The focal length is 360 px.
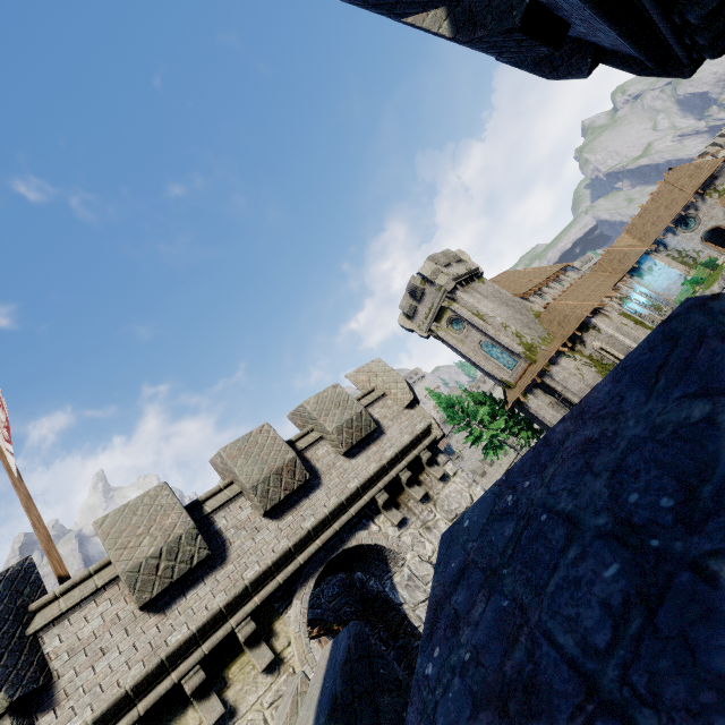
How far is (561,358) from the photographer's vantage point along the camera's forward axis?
3081 centimetres

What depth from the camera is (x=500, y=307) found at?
34500 mm

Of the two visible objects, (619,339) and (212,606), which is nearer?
(212,606)

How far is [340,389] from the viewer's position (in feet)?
35.1

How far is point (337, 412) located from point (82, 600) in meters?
6.23

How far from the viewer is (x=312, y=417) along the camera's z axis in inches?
391

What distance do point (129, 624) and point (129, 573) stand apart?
830 mm

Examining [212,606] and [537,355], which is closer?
[212,606]

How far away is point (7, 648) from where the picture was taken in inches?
217

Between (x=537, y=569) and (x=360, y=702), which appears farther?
(x=360, y=702)

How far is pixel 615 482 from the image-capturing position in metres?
0.71

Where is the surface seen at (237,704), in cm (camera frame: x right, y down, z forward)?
(-216, 590, 626)

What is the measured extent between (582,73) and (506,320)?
28.9m

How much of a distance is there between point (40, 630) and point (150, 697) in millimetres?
2117

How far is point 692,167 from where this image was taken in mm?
35969

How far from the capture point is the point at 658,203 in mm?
38812

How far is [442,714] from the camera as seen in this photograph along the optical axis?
0.96 metres

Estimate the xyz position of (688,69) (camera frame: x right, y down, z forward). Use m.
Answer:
(4.59, -4.12, 5.11)

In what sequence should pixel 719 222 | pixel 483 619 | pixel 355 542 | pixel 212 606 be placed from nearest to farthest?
pixel 483 619 → pixel 212 606 → pixel 355 542 → pixel 719 222

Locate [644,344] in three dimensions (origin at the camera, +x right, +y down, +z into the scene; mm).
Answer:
(633, -39, 815)

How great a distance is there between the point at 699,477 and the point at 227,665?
8.57m

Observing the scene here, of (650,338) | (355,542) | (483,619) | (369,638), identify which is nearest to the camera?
(650,338)

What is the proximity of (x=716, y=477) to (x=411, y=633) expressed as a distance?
45.6 ft
